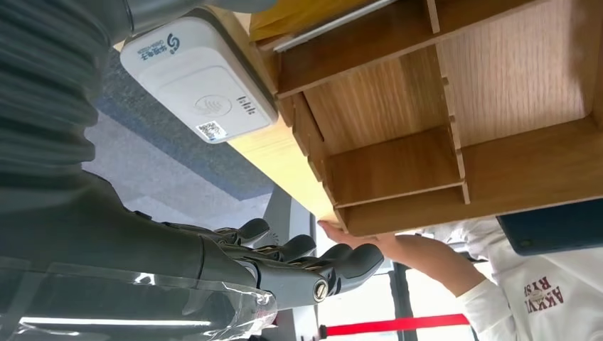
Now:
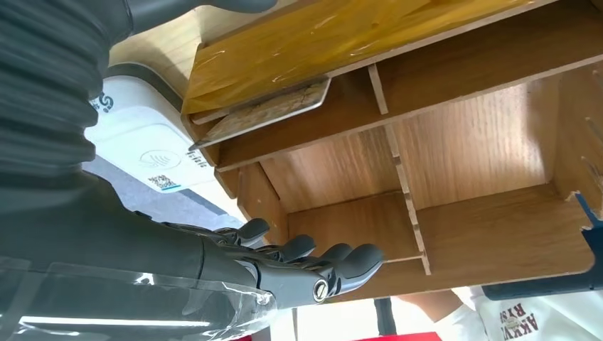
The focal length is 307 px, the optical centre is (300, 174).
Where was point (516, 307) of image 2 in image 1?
[541, 280]
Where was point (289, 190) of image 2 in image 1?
[333, 130]
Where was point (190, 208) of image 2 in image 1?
[211, 193]
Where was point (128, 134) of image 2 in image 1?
[188, 77]
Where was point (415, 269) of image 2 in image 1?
[455, 198]
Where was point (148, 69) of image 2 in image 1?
[210, 14]
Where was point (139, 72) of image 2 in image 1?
[203, 15]
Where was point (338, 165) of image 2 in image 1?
[382, 103]
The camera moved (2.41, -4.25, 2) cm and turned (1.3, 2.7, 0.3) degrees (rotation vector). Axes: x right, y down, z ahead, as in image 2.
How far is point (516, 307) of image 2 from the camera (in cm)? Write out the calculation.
Same point in image 1: (541, 280)
Lens distortion: small
With the camera's turn undone = (541, 280) rotated by (-1.3, -2.7, -0.3) degrees = (521, 283)
Disparity in y = 283 - 307 = -24 px
Pixels from centre = 283 - 174 = 109 px
Depth = (focal length · move down - pixels from centre · move ahead) / disparity = (307 · (-4.25) - 109 · 2) / (-24) = (-1304.75 - 218) / (-24) = -1522.75 / (-24) = 63.4 cm
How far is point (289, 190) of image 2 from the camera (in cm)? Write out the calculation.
Same point in image 1: (333, 130)
Lens distortion: small
With the camera's turn undone = (333, 130) rotated by (-1.3, -2.7, -0.3) degrees = (318, 137)
Disparity in y = 137 - 190 = -53 px
Pixels from centre = 137 - 174 = -37 px
Depth = (focal length · move down - pixels from centre · move ahead) / disparity = (307 · (-4.25) - (-37) · 2) / (-53) = (-1304.75 - (-74)) / (-53) = -1230.75 / (-53) = 23.2 cm
